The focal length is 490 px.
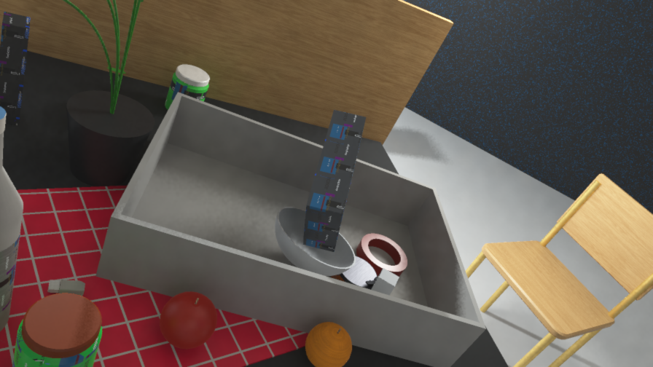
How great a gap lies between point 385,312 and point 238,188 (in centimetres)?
41.5

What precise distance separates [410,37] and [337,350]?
0.889 metres

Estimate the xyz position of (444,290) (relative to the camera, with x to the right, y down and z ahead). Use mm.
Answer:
(225, 205, 940)

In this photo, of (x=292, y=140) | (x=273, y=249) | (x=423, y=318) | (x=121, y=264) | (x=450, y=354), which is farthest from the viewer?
(x=292, y=140)

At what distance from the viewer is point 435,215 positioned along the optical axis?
3.520ft

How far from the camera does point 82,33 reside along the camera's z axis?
110.6 cm

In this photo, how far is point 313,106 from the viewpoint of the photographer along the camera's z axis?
54.11 inches

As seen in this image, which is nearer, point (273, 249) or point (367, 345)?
point (367, 345)

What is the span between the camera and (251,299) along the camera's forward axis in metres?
0.755

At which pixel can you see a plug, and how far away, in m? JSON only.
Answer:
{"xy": [66, 287], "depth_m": 0.670}

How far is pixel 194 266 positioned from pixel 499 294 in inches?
75.86

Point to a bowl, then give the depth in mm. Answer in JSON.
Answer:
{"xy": [302, 259], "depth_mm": 812}

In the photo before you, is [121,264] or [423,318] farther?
[423,318]

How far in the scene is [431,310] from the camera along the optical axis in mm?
785

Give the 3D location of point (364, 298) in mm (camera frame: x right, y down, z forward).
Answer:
(58, 176, 759)

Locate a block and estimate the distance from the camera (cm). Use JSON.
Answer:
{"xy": [385, 282], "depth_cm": 86.8}

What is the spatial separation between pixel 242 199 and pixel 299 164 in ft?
0.508

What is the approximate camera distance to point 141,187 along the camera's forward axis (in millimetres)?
827

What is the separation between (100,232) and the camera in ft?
2.576

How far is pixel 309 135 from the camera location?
1349 mm
